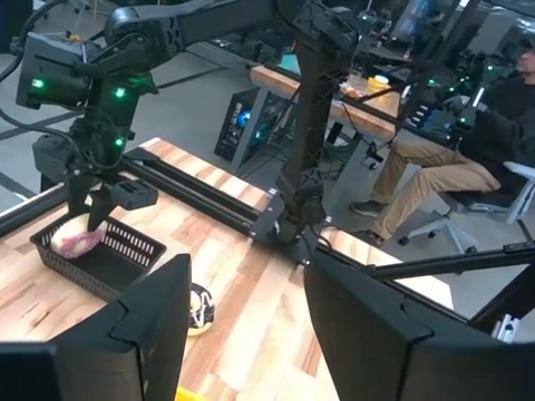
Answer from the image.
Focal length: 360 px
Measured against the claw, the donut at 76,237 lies left.
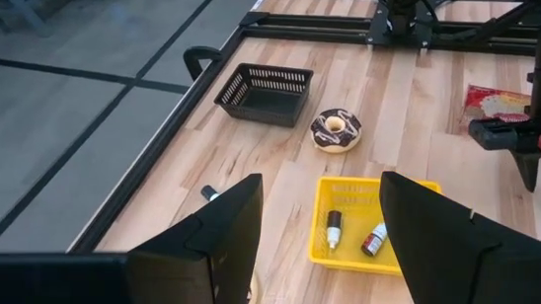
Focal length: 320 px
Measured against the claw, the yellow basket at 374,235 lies right.
